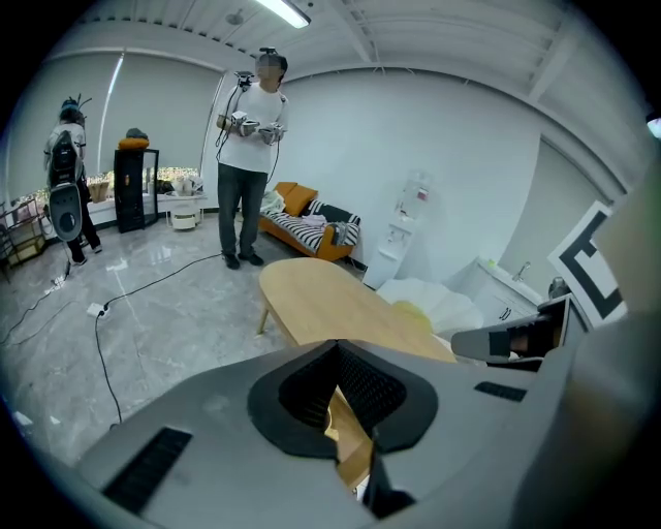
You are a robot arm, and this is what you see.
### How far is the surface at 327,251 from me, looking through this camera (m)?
1.50 m

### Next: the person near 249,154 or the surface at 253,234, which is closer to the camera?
the person near 249,154

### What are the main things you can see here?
People, a table, a sofa, window blinds, a sink, a cable, a ceiling light and part of a gripper

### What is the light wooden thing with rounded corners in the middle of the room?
It is a table.

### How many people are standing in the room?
Two people

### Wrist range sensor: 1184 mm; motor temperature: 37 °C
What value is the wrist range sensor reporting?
The wrist range sensor is reporting 1184 mm.

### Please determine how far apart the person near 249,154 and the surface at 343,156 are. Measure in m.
1.21 m

